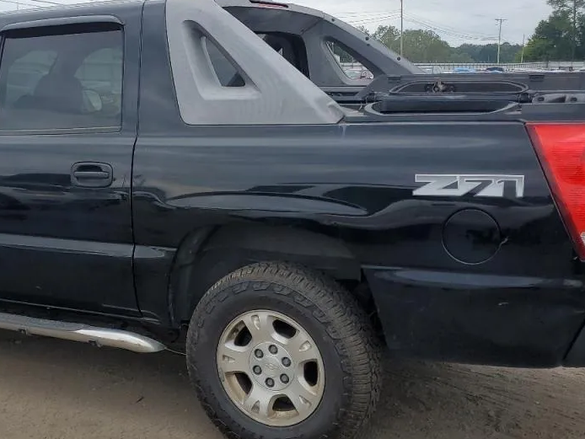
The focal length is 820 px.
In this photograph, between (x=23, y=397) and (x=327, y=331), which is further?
(x=23, y=397)

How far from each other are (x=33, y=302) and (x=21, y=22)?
1.44m

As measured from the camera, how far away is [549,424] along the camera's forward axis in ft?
13.1

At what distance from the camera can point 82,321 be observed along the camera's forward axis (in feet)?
13.2

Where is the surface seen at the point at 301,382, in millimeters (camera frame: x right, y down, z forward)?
(33, 677, 3427)

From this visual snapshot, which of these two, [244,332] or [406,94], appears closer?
[244,332]

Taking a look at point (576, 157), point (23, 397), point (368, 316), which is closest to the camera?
point (576, 157)

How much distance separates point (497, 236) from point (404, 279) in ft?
1.27

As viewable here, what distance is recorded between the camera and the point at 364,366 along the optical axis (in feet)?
10.8

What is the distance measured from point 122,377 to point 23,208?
1152mm

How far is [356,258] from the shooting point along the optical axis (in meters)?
3.33

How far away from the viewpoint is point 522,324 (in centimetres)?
312

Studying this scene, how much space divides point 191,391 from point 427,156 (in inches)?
76.3

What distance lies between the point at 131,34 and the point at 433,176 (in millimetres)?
1619

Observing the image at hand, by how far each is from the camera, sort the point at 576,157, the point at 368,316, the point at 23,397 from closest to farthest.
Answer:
the point at 576,157
the point at 368,316
the point at 23,397

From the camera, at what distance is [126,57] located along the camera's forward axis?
381 centimetres

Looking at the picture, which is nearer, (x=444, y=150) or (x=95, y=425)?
(x=444, y=150)

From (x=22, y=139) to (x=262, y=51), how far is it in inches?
50.5

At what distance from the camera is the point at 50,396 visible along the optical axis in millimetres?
4175

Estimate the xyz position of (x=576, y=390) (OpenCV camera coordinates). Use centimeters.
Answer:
(144, 88, 439)

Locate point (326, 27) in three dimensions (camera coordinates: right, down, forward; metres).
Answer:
(0.21, -1.20, 5.17)

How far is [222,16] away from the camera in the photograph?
3743mm

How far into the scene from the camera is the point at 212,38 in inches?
145
